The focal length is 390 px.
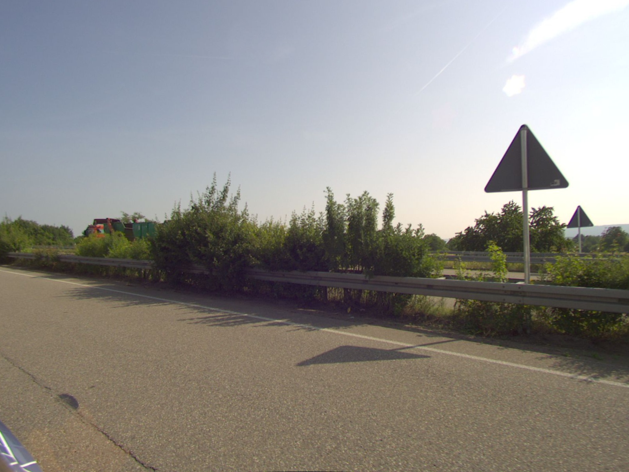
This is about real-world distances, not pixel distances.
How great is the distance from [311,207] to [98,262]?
467 inches

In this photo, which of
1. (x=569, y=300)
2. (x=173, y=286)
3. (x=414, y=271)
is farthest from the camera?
(x=173, y=286)

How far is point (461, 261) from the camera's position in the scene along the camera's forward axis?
7051 millimetres

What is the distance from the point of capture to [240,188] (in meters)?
12.7

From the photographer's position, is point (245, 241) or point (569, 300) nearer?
point (569, 300)

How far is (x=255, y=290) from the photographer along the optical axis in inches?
401

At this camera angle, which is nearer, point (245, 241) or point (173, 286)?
point (245, 241)

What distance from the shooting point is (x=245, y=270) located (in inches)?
397

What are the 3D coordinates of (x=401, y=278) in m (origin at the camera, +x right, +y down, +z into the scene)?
(1.59, 0.76, 7.17)

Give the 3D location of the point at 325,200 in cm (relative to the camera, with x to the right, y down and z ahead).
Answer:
(24, -74, 850)

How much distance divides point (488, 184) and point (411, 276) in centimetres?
204

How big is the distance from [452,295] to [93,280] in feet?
47.8

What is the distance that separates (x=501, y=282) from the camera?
675 centimetres

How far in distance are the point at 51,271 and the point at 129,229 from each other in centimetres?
1031

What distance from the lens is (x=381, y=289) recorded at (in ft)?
24.7

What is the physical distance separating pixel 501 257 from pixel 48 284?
14.4 meters

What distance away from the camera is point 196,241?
11.5 metres

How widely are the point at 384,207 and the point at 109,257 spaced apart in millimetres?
12902

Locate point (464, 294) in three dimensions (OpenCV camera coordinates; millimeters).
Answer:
(2461, 925, 6497)

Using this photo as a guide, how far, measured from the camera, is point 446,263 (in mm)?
7259

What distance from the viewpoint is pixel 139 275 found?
1396cm

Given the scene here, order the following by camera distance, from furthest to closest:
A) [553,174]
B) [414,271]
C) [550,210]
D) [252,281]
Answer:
[550,210] > [252,281] > [414,271] > [553,174]

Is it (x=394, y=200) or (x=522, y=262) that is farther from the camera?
(x=394, y=200)
